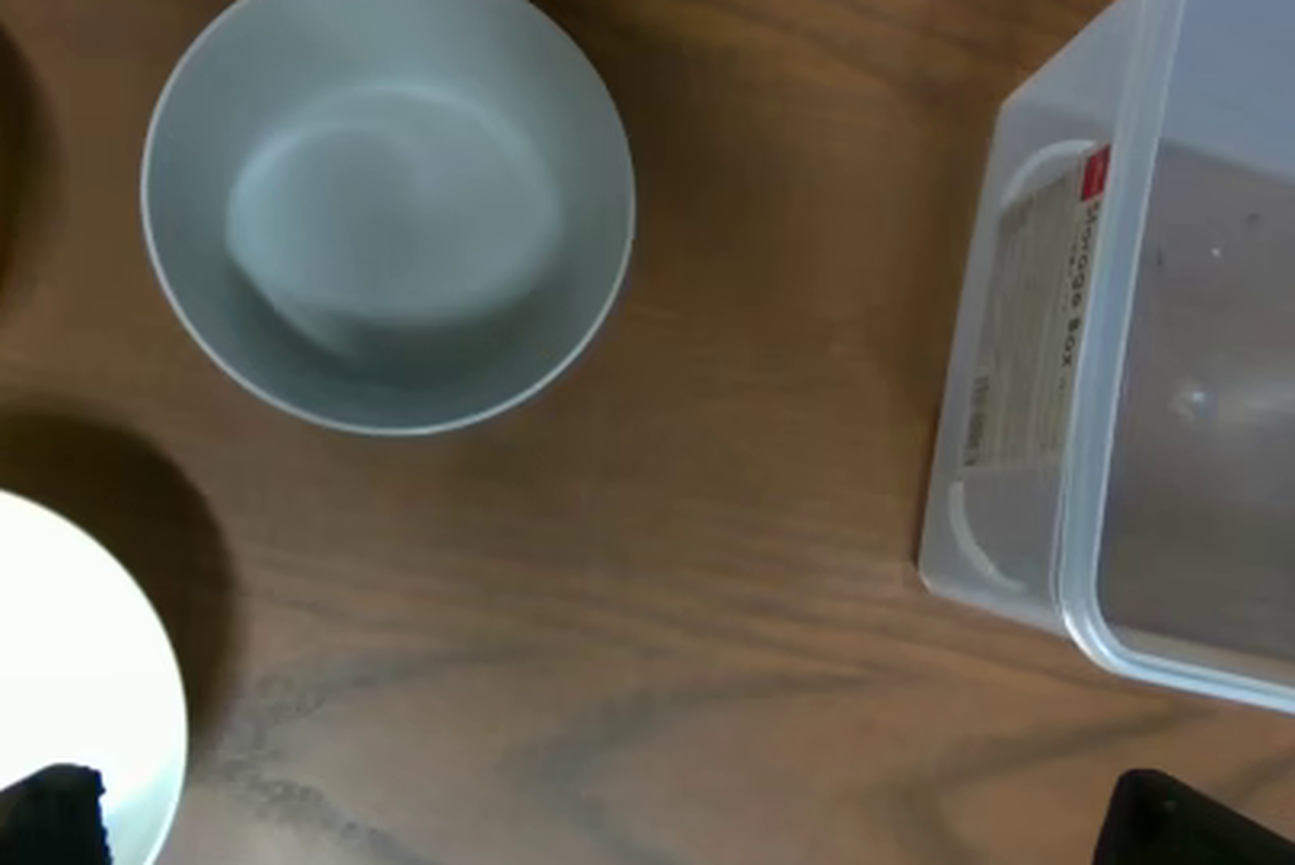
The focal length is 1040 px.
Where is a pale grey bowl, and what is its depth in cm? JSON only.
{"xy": [393, 186], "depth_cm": 29.9}
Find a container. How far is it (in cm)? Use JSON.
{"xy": [1223, 505], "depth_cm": 33.5}
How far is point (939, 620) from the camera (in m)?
0.319
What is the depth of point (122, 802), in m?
0.270
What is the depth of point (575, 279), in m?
0.287
